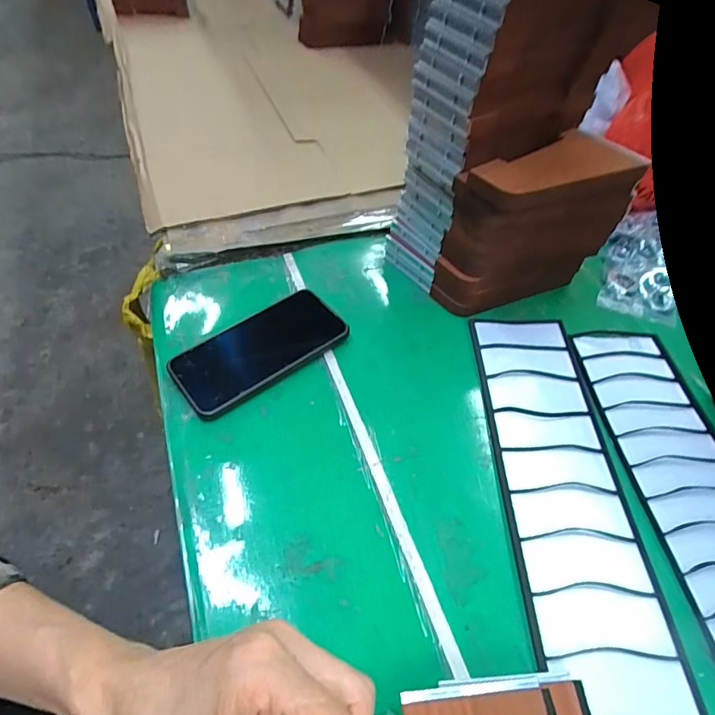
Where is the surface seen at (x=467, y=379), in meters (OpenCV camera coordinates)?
(0.103, 0.020, 0.436)

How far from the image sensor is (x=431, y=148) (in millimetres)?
438

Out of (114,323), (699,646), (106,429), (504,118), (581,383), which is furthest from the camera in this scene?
(114,323)

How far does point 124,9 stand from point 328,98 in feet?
1.563

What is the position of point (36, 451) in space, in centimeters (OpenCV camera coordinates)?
(-77.5, 22.8, 112.0)

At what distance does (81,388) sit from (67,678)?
1216 millimetres

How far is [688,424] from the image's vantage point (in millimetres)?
416

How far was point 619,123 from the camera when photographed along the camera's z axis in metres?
0.555

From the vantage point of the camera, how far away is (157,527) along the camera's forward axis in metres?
0.998

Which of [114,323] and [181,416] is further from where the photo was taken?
[114,323]

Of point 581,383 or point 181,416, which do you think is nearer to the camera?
point 181,416

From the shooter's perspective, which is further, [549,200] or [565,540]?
[549,200]

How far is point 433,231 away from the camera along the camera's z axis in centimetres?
48.6

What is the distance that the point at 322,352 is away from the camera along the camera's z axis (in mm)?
446

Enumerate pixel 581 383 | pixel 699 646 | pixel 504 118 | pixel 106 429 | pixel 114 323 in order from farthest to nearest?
1. pixel 114 323
2. pixel 106 429
3. pixel 581 383
4. pixel 504 118
5. pixel 699 646

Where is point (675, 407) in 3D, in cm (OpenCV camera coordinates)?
(29.4, 4.6, 42.8)

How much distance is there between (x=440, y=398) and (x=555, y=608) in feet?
0.595

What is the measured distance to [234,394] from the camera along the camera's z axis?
0.408m

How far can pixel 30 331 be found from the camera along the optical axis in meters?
1.338

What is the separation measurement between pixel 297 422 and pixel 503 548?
0.191 metres

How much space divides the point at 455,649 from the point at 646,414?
0.269 meters

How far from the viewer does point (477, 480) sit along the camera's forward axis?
1.233ft

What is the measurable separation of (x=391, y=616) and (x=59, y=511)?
3.306 feet
